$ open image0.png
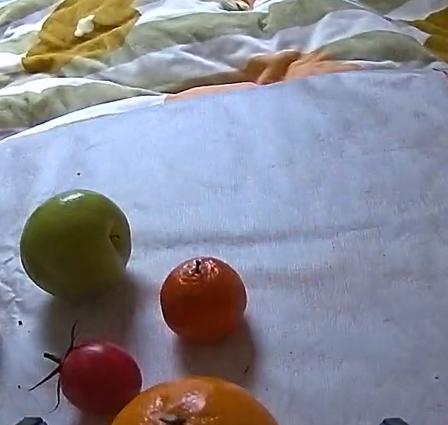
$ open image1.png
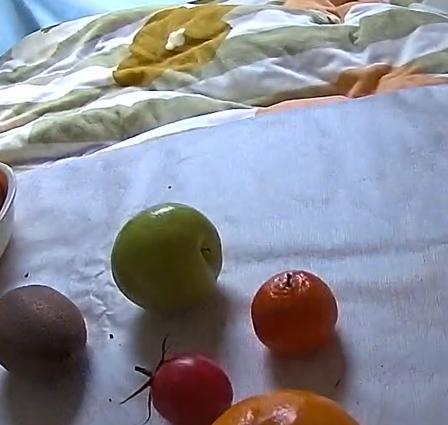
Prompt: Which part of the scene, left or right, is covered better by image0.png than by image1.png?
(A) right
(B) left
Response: (A)

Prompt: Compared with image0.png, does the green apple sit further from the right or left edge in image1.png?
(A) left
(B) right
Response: (A)

